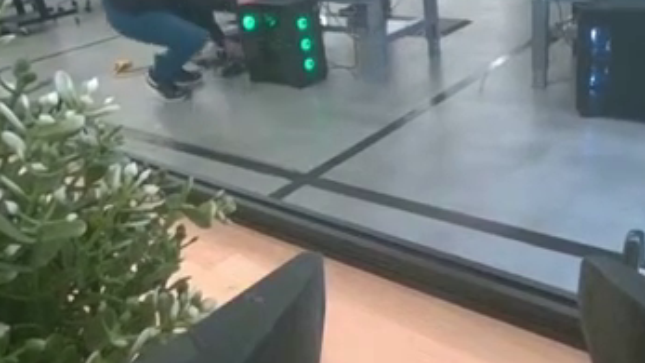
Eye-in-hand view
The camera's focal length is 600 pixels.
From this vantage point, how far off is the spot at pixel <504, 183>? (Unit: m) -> 2.18 meters.
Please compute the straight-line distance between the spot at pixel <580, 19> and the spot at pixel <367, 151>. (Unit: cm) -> 109 centimeters.
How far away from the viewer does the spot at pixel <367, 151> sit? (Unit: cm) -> 261 centimeters.
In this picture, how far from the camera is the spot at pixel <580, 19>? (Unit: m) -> 2.49 meters.
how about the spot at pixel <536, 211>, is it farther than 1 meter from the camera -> Yep.
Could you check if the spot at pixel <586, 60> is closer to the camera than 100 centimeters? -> Nope.
